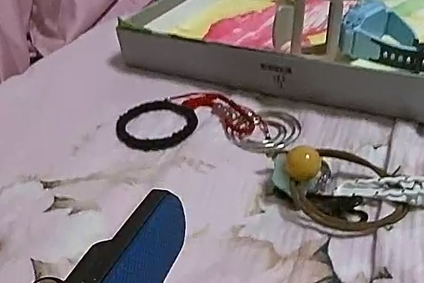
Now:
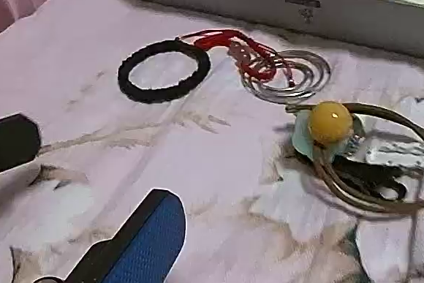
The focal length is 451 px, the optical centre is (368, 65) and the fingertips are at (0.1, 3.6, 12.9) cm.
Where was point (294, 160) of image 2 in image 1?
[273, 196]
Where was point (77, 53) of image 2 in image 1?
[74, 108]
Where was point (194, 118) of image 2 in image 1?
[188, 161]
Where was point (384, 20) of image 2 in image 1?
[346, 83]
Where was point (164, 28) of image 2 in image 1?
[153, 90]
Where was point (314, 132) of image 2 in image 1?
[290, 170]
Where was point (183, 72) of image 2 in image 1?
[174, 126]
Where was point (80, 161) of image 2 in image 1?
[89, 193]
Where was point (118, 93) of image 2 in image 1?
[117, 142]
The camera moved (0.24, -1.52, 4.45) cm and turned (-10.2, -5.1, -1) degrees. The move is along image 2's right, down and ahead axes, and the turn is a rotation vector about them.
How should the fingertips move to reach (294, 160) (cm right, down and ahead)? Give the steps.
Match in image 1: (273, 196)
Lens distortion: too large to triangulate
Depth by eye ≈ 19.0 cm
Right of the camera = (x - centre x) × depth / focal length = (294 - 368) × 19.0 / 451 = -3.1 cm
Down from the camera = (y - centre y) × depth / focal length = (160 - 65) × 19.0 / 451 = 4.0 cm
Offset = (right, down, depth) - fingertips = (-3.1, 4.0, 19.0) - (0.1, 3.6, 12.9) = (-3.2, 0.4, 6.1) cm
Between the fingers? no
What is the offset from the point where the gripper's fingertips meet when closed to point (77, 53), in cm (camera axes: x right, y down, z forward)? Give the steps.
Match in image 1: (74, 108)
Lens distortion: too large to triangulate
Depth by eye ≈ 25.3 cm
Right of the camera ≈ -19.3 cm
Down from the camera ≈ -0.8 cm
Offset = (right, down, depth) - fingertips = (-19.3, -0.8, 25.3) - (0.1, 3.6, 12.9) = (-19.4, -4.4, 12.4) cm
Between the fingers? no
